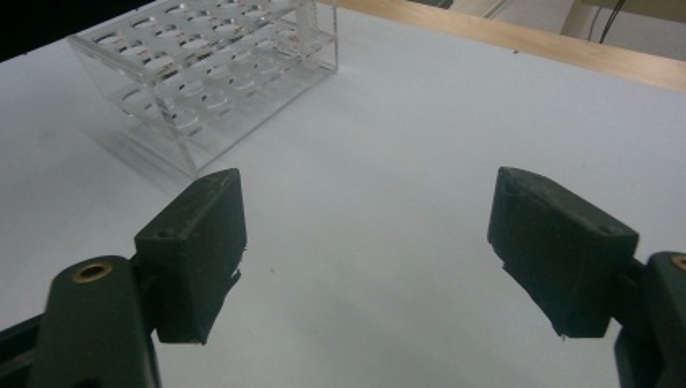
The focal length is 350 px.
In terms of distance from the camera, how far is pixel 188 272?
0.070 metres

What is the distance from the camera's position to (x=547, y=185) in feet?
0.289

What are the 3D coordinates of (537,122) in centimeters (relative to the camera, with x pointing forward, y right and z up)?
(24.7, 13.8, 5.2)

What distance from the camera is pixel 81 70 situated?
321 millimetres

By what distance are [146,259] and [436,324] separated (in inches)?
5.08

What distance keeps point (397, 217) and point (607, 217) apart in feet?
0.416

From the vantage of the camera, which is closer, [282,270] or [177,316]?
[177,316]

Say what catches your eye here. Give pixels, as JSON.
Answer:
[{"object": "clear rack", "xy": [203, 80]}]

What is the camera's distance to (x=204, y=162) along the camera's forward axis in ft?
0.756

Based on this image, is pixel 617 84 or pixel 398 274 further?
pixel 617 84

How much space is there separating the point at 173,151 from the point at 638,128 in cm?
31.8

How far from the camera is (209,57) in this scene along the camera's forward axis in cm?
21.1

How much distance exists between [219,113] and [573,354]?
22.5cm

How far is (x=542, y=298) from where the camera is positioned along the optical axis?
8.2 centimetres

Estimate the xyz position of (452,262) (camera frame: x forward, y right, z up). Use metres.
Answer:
(0.178, 0.056, -0.034)

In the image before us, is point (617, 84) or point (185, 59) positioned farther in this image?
point (617, 84)

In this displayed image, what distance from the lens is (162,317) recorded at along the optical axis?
2.84 inches

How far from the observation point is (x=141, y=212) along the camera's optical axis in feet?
0.681
